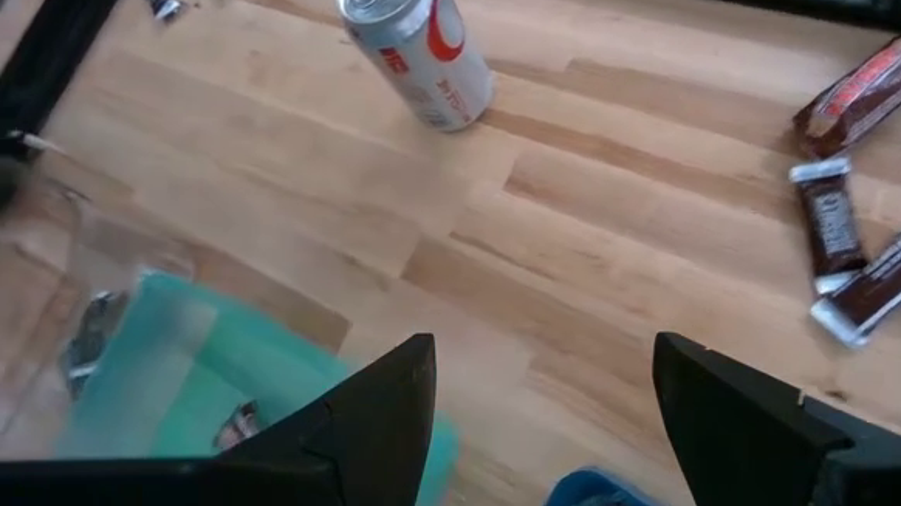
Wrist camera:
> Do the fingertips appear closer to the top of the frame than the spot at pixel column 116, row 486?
yes
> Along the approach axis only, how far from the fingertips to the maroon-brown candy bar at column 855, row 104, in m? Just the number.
0.211
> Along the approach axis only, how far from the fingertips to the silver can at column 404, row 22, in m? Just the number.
0.213
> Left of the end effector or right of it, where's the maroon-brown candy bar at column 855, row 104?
right
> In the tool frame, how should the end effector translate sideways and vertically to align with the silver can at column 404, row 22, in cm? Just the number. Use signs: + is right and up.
[-6.7, 8.6]
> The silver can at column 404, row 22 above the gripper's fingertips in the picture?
yes
